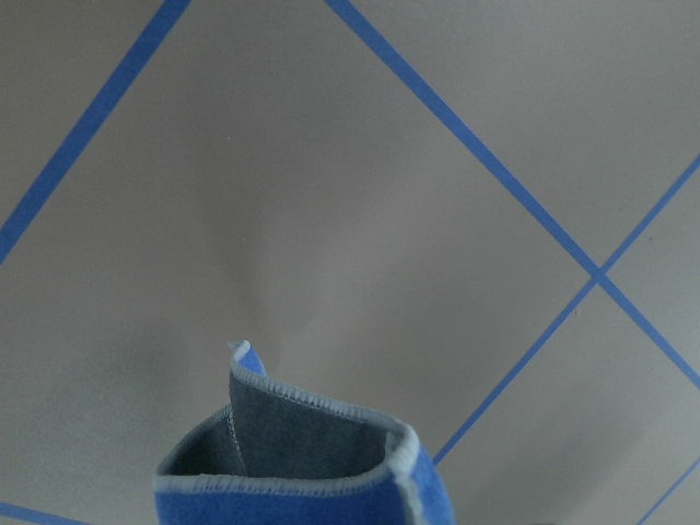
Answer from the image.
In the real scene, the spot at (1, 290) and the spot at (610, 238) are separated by 46.0 centimetres, point to point.
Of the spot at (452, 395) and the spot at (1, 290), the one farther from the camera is the spot at (452, 395).
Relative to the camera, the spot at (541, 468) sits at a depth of 55.4 centimetres.
